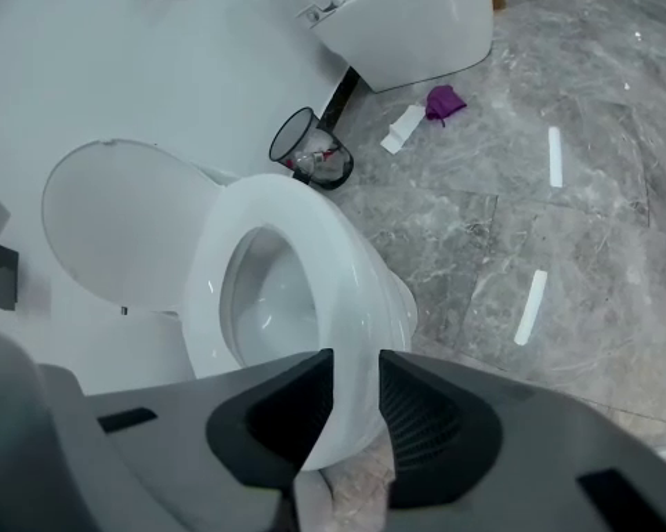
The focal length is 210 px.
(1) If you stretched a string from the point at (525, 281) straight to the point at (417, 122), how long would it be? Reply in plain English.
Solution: The vector from the point at (525, 281) to the point at (417, 122) has a length of 64.0 centimeters.
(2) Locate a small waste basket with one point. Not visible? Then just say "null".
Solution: (312, 147)
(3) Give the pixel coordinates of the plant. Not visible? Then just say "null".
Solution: null
